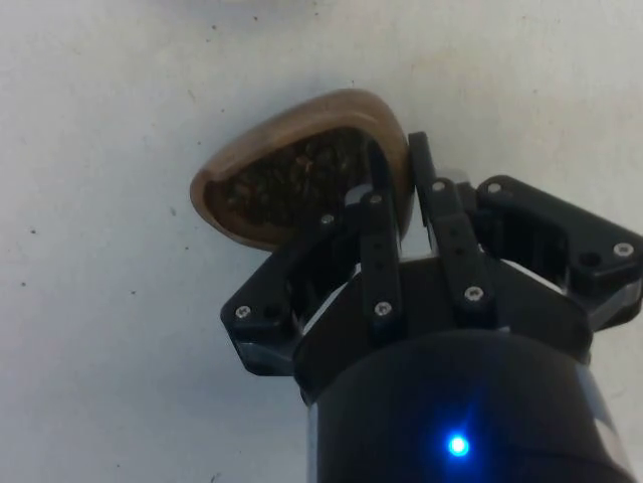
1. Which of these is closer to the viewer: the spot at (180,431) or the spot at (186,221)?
spot at (186,221)
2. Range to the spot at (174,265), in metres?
0.377
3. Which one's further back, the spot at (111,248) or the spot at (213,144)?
spot at (111,248)
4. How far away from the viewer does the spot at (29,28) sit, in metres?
0.297
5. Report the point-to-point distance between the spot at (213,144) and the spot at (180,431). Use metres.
0.252
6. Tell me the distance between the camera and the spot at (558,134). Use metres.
0.303
